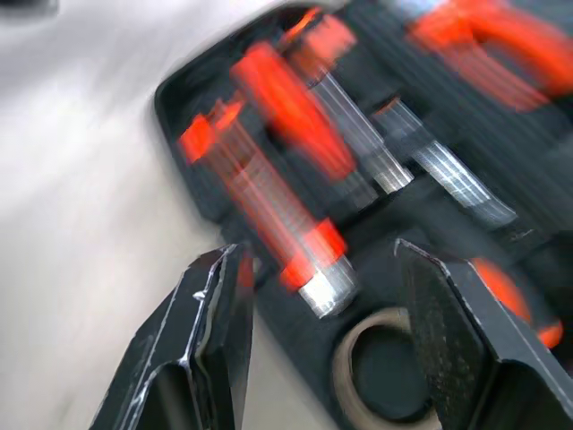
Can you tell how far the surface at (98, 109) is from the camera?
Approximately 23.8 cm.
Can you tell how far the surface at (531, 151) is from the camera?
Approximately 16.1 cm.
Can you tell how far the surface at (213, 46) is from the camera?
Approximately 21.2 cm.
